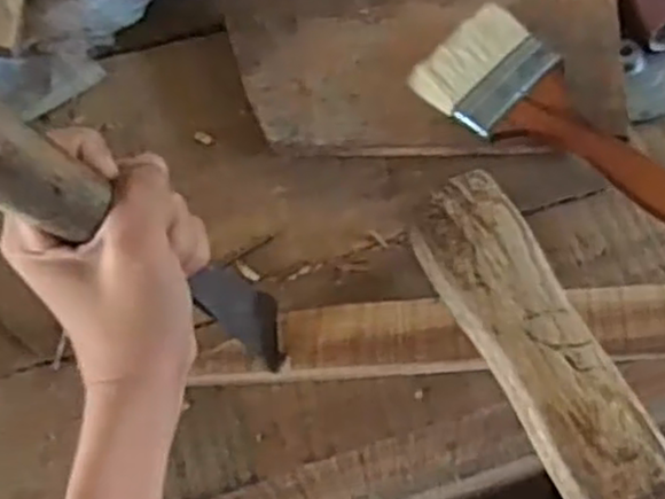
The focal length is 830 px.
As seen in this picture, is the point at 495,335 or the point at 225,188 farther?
the point at 225,188

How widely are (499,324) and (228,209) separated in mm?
186

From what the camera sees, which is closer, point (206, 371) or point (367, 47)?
point (206, 371)

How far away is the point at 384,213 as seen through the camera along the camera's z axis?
48.8 centimetres

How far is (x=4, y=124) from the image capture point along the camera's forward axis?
27.8cm

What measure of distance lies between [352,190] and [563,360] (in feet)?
0.593

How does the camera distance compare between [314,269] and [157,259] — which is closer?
[157,259]

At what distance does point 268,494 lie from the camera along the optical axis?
445 mm

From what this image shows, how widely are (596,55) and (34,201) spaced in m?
0.337

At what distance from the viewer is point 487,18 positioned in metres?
0.493

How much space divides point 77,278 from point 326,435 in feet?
0.517

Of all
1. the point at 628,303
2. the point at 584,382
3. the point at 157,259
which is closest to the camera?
the point at 157,259

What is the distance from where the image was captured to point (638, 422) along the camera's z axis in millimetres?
351

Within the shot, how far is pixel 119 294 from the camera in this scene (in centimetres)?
32.2

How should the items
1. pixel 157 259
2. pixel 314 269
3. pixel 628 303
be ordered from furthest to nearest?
pixel 314 269, pixel 628 303, pixel 157 259

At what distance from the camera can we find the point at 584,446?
0.351m

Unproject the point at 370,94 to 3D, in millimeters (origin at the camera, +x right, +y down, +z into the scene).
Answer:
(24, -94, 502)

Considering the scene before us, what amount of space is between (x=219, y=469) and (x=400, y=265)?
141 millimetres

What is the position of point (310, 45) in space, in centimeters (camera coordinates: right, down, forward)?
(-1.3, -12.9, 53.0)

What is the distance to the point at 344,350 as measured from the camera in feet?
1.403

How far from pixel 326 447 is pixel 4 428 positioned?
16.5 cm

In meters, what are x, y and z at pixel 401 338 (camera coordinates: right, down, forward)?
(0.037, 0.046, 0.428)

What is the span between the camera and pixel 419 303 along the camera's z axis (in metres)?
0.438
